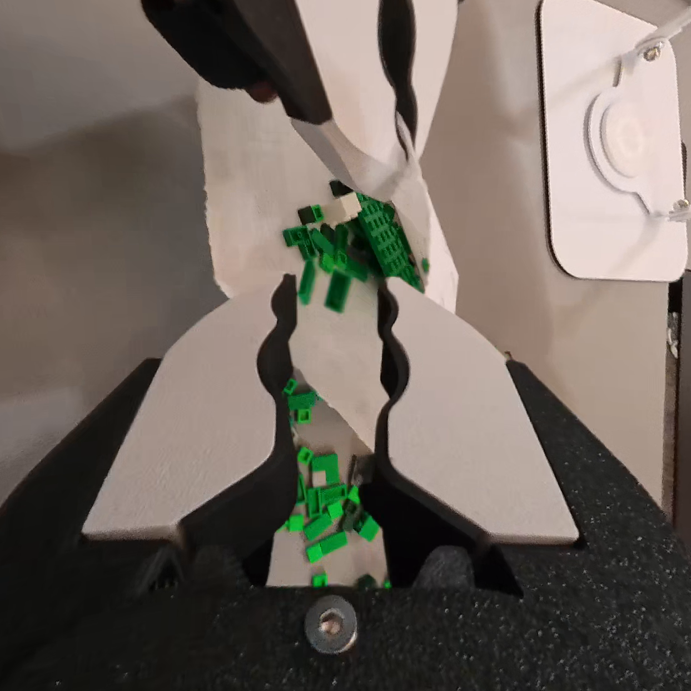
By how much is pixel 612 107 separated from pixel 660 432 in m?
0.270

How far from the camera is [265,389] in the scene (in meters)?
0.091

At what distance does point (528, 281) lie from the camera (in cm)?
32.6

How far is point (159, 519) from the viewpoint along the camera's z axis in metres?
0.065

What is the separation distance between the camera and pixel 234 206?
158 millimetres

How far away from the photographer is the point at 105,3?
0.205m

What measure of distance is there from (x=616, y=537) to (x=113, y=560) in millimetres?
68

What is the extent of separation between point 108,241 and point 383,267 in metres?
0.133

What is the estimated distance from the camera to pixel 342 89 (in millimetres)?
104

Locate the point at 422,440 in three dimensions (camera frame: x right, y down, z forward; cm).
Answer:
(1.3, 1.6, 7.8)

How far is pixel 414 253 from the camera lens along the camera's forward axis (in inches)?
5.83

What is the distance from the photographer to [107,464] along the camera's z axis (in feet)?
0.235

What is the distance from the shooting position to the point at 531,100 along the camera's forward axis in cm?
32.6

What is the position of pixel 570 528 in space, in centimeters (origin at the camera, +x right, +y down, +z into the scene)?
(3.1, 2.5, 6.6)

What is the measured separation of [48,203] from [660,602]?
244 mm

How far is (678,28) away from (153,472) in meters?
0.466

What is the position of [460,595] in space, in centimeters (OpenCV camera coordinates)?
(1.3, 2.9, 5.4)
